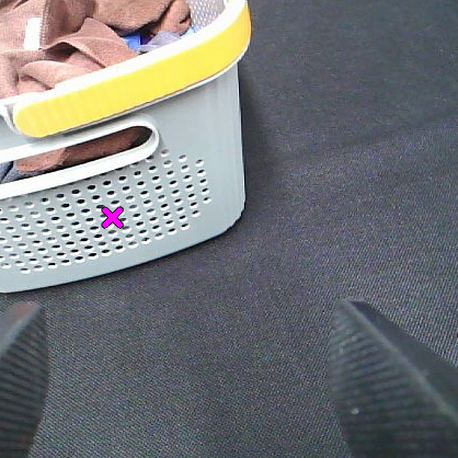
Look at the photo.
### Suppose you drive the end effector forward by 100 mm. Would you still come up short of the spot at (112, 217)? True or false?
true

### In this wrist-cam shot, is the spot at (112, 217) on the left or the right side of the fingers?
left

